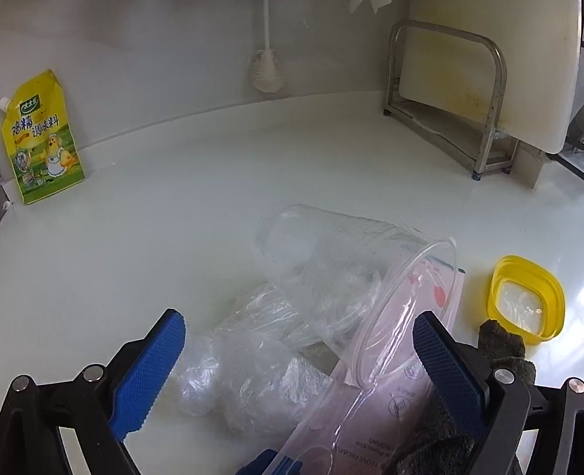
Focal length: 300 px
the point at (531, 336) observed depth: 14.5 centimeters
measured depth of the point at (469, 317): 17.6 centimeters
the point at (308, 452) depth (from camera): 10.7 centimeters
